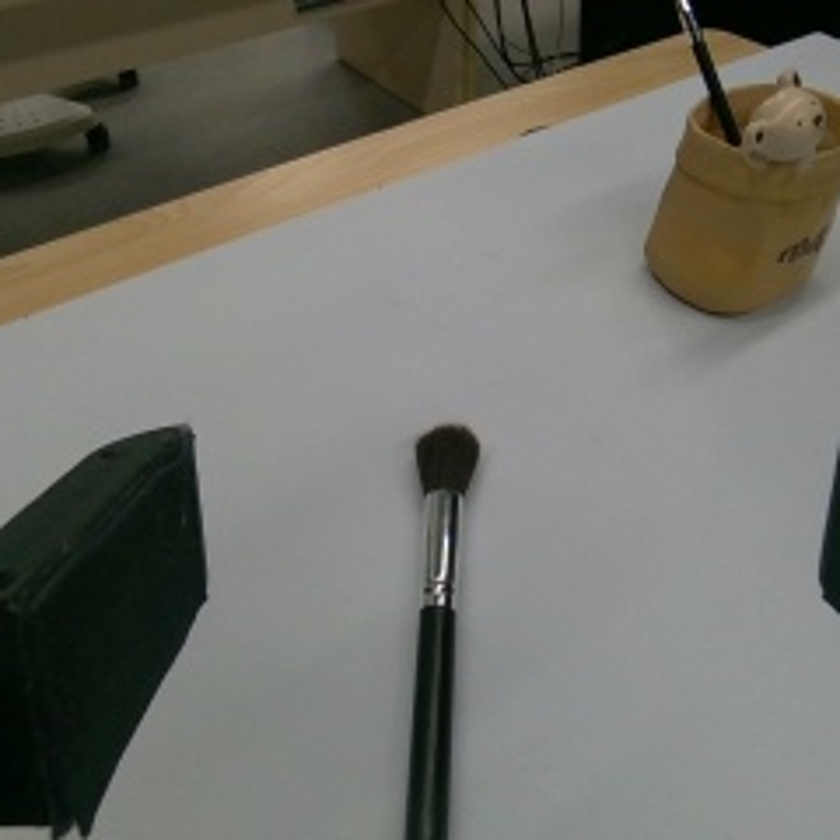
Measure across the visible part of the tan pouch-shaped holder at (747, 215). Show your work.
True size ≈ 6.9 cm
Edge pixels: (674, 171), (826, 223)
Size in the image = √((826 − 674)² + (223 − 171)²) = 161 px
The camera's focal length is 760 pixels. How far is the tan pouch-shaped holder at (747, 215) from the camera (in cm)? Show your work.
Distance = focal length × true size ÷ size in the image = 760 × 6.9 ÷ 161 = 32.6 cm
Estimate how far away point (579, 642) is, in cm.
24.3
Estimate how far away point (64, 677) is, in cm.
6.6
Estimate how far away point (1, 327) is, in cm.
35.9
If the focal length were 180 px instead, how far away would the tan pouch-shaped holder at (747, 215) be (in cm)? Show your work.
Distance = focal length × true size ÷ size in the image = 180 × 6.9 ÷ 161 = 7.7 cm
